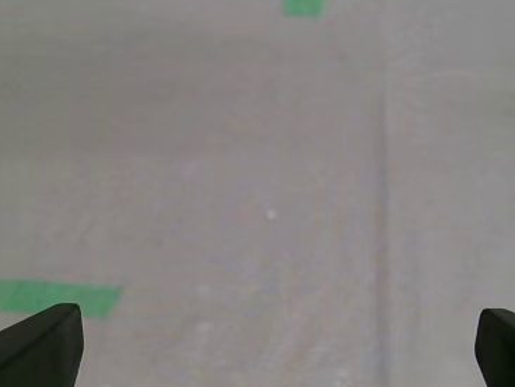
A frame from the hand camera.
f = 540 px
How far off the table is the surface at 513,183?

~0.000 m

